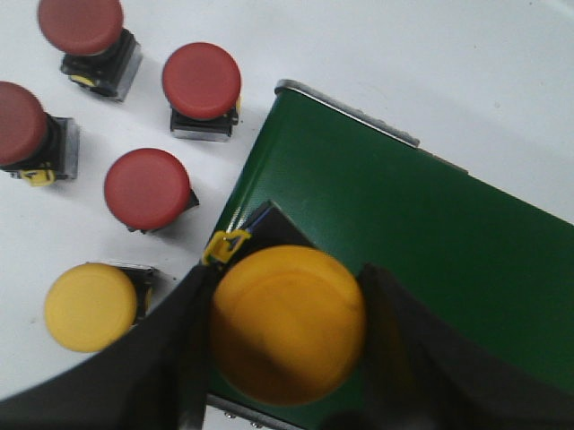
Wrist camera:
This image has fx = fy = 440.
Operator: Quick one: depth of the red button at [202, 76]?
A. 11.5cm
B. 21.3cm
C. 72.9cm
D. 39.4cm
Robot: B. 21.3cm
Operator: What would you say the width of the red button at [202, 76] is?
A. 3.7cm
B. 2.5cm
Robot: A. 3.7cm
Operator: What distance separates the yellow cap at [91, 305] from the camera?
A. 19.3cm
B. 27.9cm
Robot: A. 19.3cm
